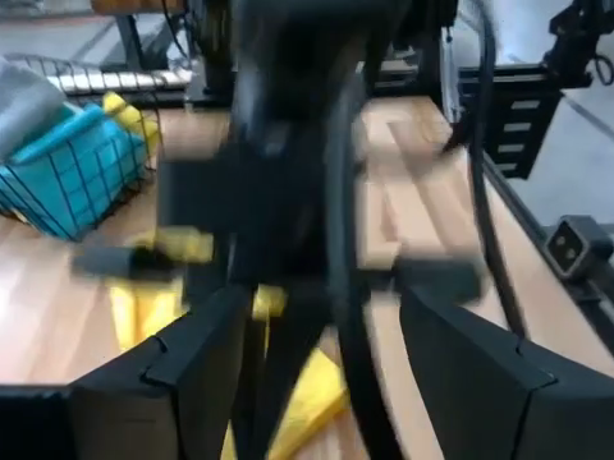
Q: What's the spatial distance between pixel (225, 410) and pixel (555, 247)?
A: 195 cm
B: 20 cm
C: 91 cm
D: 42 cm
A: D
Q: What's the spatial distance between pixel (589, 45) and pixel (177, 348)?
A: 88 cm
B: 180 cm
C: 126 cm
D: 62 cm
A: A
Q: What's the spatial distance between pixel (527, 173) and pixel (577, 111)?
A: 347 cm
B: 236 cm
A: B
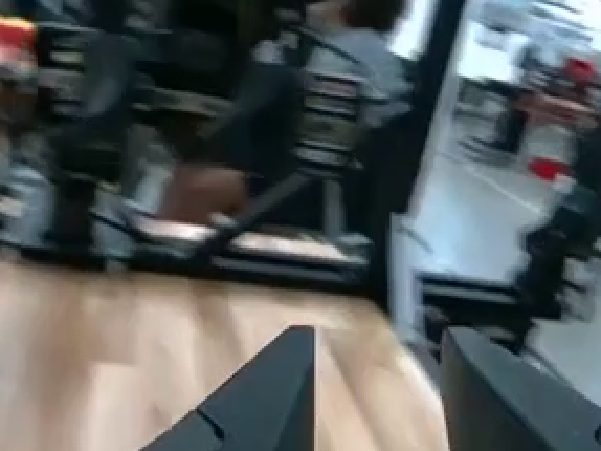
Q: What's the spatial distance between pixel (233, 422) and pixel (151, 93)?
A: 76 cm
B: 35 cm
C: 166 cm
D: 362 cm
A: B
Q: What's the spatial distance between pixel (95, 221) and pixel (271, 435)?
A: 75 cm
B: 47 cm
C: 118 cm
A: A
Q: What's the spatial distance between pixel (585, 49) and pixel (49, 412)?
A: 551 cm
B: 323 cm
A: A
